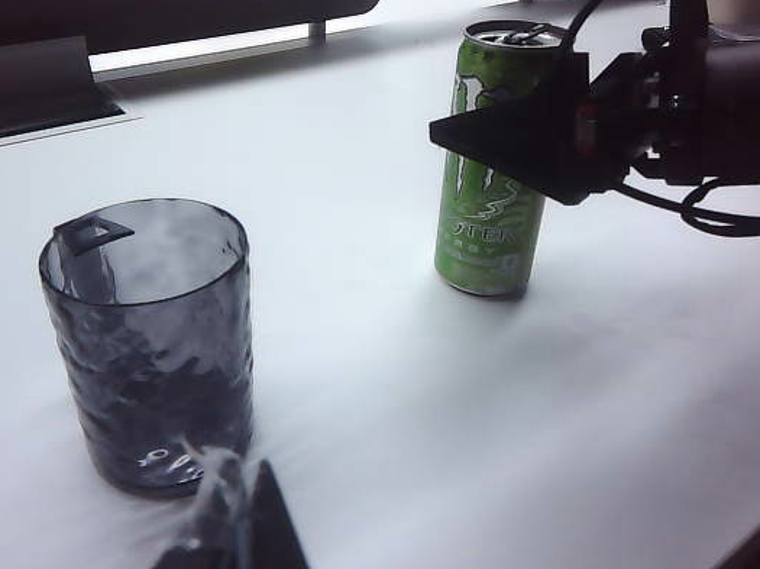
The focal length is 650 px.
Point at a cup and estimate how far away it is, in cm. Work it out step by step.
Position in the image: (144, 278)
Opposite edges: (142, 201), (150, 494)
Size in pixels = √((150 - 142)² + (494 - 201)²) = 293 px
True size ≈ 11.9 cm
Distance = focal length × true size / size in pixels = 650 × 11.9 / 293 = 26.4 cm
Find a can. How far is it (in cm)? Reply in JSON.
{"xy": [491, 213], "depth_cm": 34.6}
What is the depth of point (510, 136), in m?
0.296
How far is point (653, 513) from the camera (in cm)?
25.9
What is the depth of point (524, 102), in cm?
29.1
